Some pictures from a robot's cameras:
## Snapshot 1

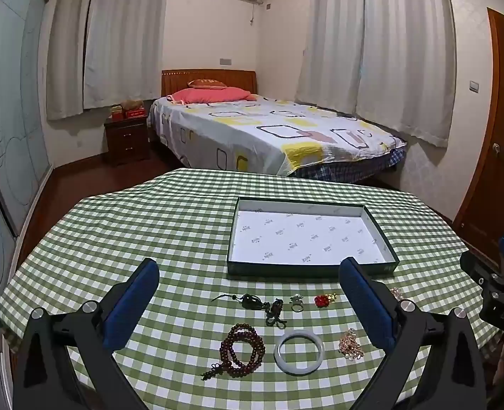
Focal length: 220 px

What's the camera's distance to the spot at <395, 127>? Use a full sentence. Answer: In this image, the depth of the spot at <395, 127> is roughly 1.463 metres.
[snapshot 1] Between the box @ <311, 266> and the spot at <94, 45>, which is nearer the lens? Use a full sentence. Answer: Out of the spot at <94, 45> and the box @ <311, 266>, closest to the camera is the box @ <311, 266>.
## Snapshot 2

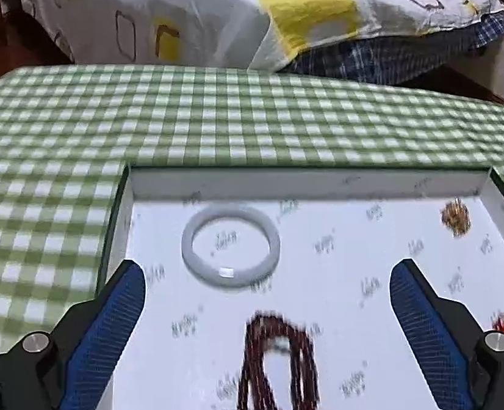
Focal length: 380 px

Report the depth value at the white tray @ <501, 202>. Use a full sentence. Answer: From where the picture was taken, the white tray @ <501, 202> is about 0.300 metres away.
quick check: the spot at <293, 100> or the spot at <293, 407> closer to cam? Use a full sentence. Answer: Out of the spot at <293, 100> and the spot at <293, 407>, closest to the camera is the spot at <293, 407>.
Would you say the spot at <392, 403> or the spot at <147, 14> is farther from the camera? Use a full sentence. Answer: Comparing the spot at <147, 14> and the spot at <392, 403>, the more distant object is the spot at <147, 14>.
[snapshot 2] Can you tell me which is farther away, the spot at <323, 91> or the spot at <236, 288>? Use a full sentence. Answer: When the spot at <323, 91> and the spot at <236, 288> are compared by camera distance, the farther is the spot at <323, 91>.
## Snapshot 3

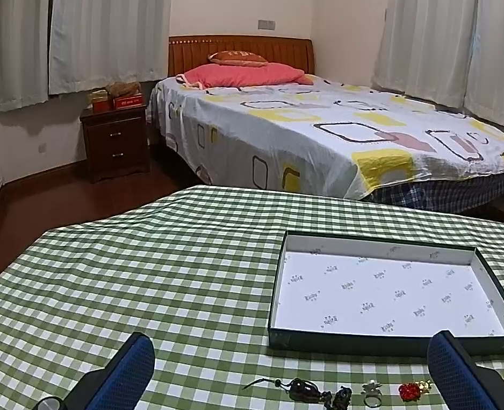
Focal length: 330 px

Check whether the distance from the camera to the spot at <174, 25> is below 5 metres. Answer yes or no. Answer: Yes
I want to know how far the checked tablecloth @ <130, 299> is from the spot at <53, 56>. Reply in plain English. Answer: Straight-line distance, the checked tablecloth @ <130, 299> to the spot at <53, 56>: 2.234 metres.
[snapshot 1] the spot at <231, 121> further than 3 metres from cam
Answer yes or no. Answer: No
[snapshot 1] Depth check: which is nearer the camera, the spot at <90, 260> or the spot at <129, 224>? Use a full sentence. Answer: Of the spot at <90, 260> and the spot at <129, 224>, nearest the camera position is the spot at <90, 260>.
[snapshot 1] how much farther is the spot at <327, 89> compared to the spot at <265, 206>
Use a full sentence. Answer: From the camera, the spot at <327, 89> is more distant than the spot at <265, 206> by 1.368 metres.
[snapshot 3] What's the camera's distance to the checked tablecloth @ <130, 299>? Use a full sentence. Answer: The z-distance from the camera to the checked tablecloth @ <130, 299> is 0.427 metres.
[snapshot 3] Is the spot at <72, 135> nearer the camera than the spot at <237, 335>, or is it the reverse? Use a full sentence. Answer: When the spot at <72, 135> and the spot at <237, 335> are compared by distance to the camera, the closer is the spot at <237, 335>.
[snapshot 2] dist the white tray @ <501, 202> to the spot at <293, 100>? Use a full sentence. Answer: The real-world distance between the white tray @ <501, 202> and the spot at <293, 100> is approximately 0.276 metres.
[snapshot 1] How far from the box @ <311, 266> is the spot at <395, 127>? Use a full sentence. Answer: The spot at <395, 127> and the box @ <311, 266> are 1.745 metres apart.
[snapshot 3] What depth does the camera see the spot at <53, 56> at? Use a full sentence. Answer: Measured from the camera, the spot at <53, 56> is 1.852 metres away.
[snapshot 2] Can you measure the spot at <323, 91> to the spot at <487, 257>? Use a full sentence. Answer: In the real scene, the spot at <323, 91> and the spot at <487, 257> are separated by 0.306 metres, point to point.
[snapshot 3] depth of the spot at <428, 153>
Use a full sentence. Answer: In camera coordinates, the spot at <428, 153> has a depth of 0.892 metres.
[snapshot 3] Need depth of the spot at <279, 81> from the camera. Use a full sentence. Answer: The distance between the lens and the spot at <279, 81> is 2.295 metres.
